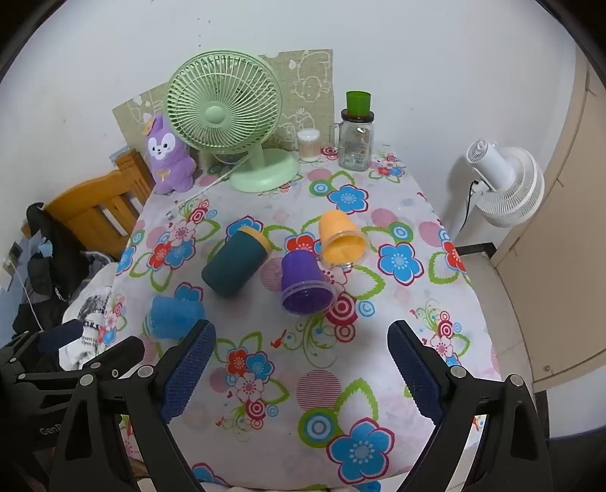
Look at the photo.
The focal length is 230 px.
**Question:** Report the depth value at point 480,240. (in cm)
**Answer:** Approximately 108 centimetres.

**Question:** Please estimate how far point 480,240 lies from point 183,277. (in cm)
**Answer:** Looks like 146 centimetres.

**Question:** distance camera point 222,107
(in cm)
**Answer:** Depth: 30 centimetres.

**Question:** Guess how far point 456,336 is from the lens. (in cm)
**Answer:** About 28 centimetres.

